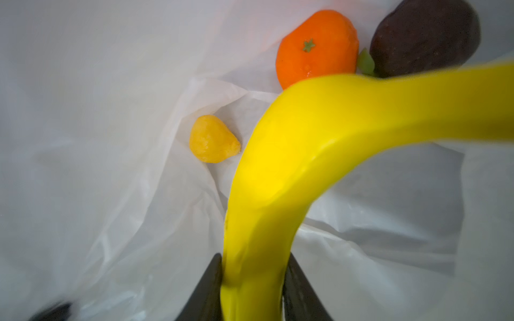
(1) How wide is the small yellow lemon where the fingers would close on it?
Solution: 0.048m
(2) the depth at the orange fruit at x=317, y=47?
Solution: 0.145m
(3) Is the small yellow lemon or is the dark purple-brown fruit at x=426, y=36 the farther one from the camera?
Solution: the small yellow lemon
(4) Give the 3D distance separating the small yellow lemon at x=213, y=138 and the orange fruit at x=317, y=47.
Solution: 0.128m
